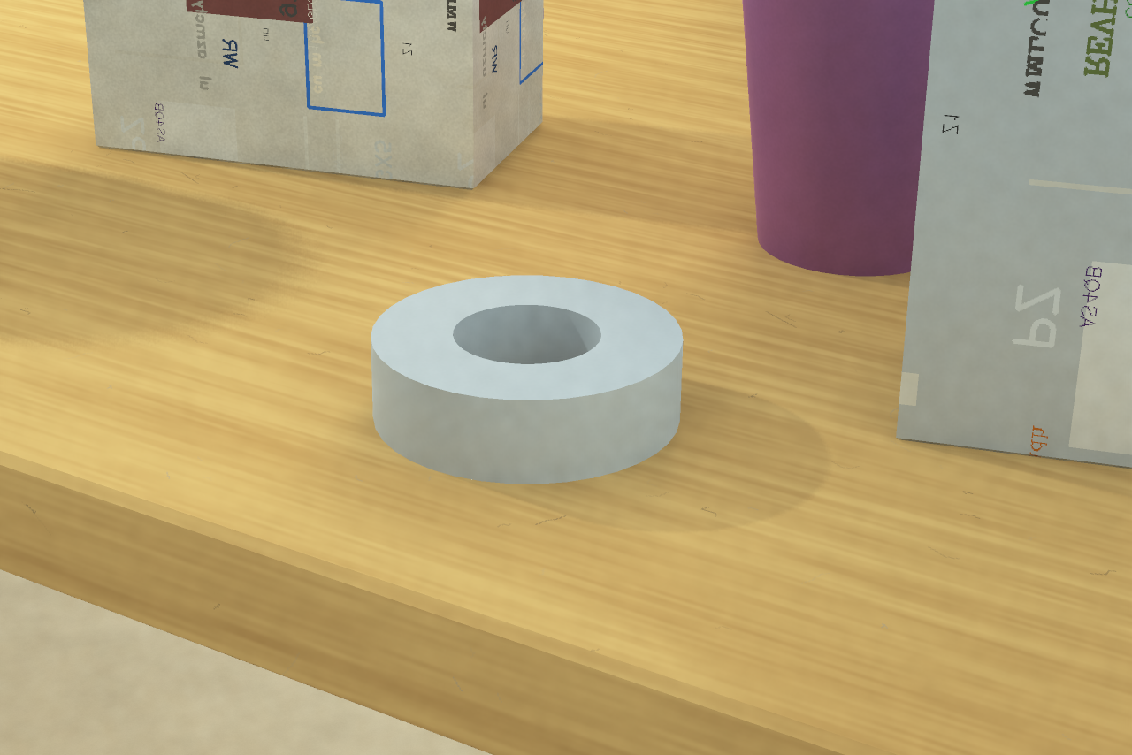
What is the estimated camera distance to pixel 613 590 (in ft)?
1.266

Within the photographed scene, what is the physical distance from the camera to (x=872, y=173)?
20.27 inches

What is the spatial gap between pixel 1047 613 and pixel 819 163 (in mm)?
170

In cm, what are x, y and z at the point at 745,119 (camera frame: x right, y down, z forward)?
(5.6, -8.1, 64.8)

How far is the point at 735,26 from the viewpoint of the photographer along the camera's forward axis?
0.749m

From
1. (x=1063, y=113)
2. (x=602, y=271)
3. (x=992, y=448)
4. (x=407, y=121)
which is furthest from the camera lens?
(x=407, y=121)

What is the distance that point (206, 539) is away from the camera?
1.336 feet

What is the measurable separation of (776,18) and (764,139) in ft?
0.113

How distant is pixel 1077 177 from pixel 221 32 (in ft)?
0.895

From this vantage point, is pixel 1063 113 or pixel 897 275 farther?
pixel 897 275

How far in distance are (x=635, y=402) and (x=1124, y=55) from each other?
118 mm

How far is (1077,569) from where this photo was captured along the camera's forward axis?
1.296 ft

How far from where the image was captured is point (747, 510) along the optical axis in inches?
16.33

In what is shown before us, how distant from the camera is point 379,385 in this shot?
437 millimetres

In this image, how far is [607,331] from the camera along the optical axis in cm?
44.8

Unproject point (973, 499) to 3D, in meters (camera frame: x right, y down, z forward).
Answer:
(0.083, 0.025, 0.420)

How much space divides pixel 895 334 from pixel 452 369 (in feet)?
0.403

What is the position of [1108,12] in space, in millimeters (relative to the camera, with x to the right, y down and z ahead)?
(104, -70, 396)

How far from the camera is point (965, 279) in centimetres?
42.5

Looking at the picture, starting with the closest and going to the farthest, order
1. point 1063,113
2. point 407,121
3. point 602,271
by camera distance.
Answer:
point 1063,113 < point 602,271 < point 407,121

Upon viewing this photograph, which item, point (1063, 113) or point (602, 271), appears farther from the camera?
point (602, 271)

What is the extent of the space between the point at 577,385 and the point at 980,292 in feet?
0.279

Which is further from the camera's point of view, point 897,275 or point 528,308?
point 897,275
